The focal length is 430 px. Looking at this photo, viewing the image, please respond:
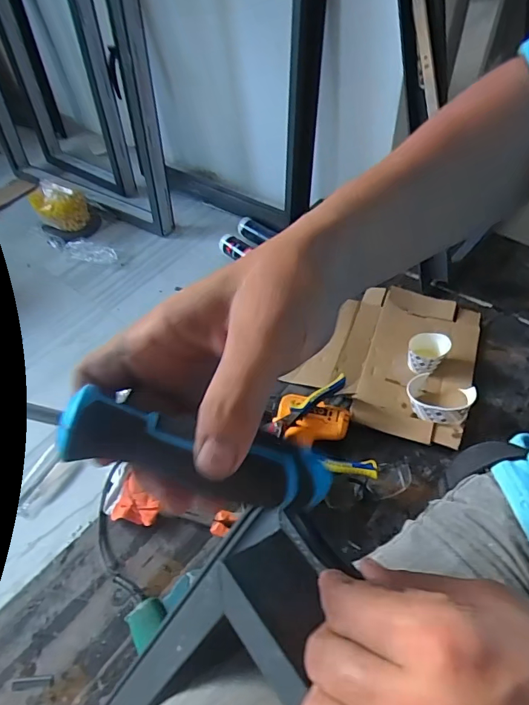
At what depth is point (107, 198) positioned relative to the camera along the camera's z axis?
1241 millimetres

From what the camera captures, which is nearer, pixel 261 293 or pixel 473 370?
pixel 261 293

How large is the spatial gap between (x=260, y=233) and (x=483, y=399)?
0.613 m

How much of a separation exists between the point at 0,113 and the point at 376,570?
1635mm

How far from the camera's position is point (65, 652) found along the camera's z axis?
1.873 ft

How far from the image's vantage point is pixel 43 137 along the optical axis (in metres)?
1.413

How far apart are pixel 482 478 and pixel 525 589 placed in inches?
3.73

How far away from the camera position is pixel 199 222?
1.159 metres

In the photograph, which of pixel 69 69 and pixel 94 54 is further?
pixel 69 69

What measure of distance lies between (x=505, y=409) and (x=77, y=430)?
0.761 meters

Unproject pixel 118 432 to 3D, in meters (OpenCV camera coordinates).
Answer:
(-0.055, 0.030, 0.163)

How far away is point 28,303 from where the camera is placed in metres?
1.048

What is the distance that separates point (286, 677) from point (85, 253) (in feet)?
3.617

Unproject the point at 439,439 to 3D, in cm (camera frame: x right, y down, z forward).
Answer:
(28.2, 14.0, 69.5)

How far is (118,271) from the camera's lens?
1.070 m

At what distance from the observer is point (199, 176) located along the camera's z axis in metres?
1.250

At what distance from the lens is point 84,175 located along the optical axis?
1.366m

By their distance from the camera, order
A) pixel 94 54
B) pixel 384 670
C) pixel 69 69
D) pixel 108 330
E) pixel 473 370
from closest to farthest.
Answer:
pixel 384 670, pixel 473 370, pixel 108 330, pixel 94 54, pixel 69 69

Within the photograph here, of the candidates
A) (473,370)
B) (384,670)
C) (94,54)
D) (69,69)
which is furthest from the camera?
(69,69)

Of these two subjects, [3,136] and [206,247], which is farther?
[3,136]

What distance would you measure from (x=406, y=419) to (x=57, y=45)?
1624mm

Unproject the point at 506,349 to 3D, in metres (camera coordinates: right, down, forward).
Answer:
(0.454, -0.006, 0.809)

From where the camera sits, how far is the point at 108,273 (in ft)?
3.508
